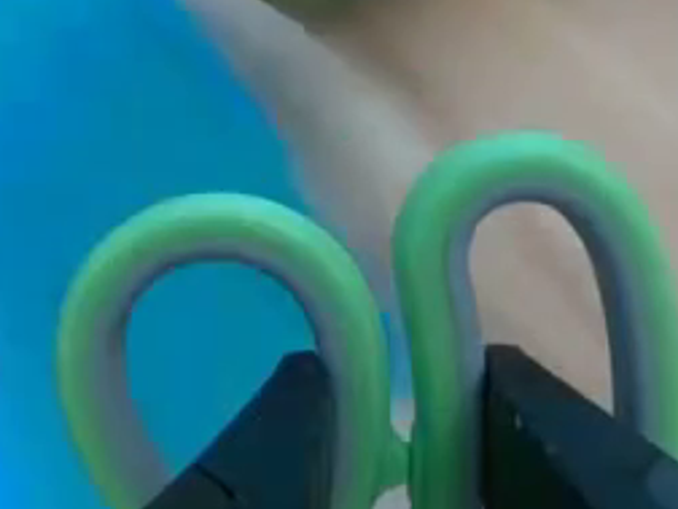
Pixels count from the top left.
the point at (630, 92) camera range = 8.1 in
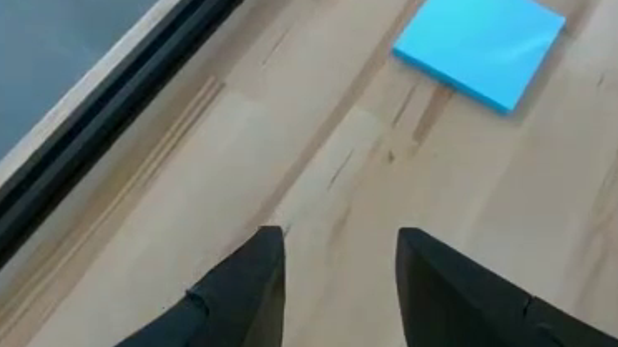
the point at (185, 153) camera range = 11.7 in
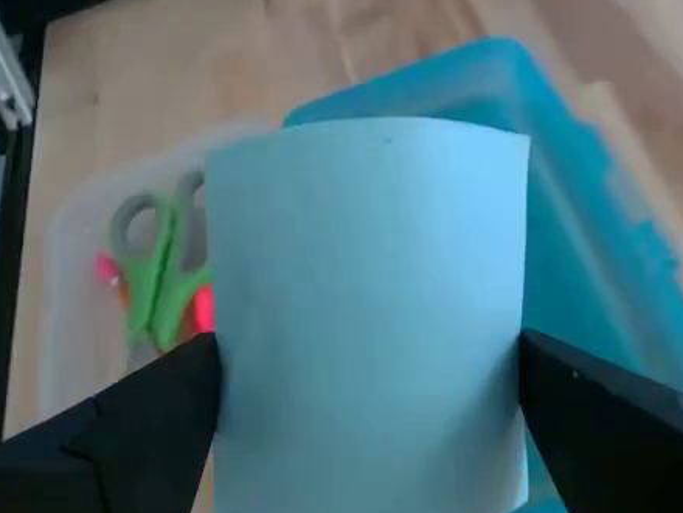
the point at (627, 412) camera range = 2.8 in
